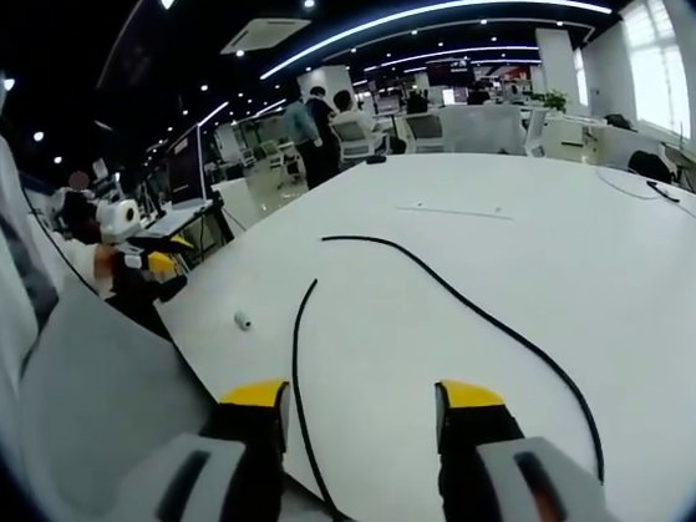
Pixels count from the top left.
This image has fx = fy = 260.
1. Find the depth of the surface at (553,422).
Looks like 0.154 metres.
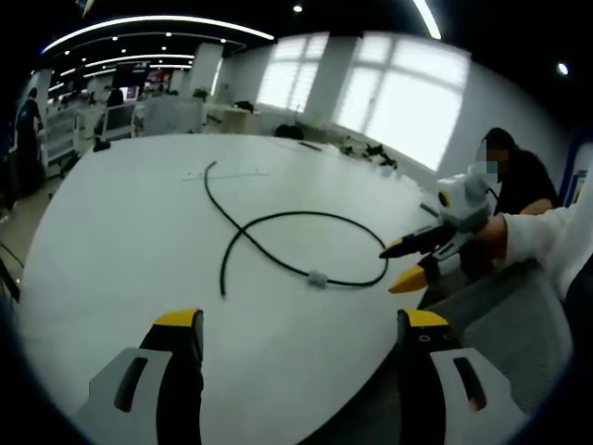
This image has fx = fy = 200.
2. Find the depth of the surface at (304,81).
Looks like 2.817 metres.
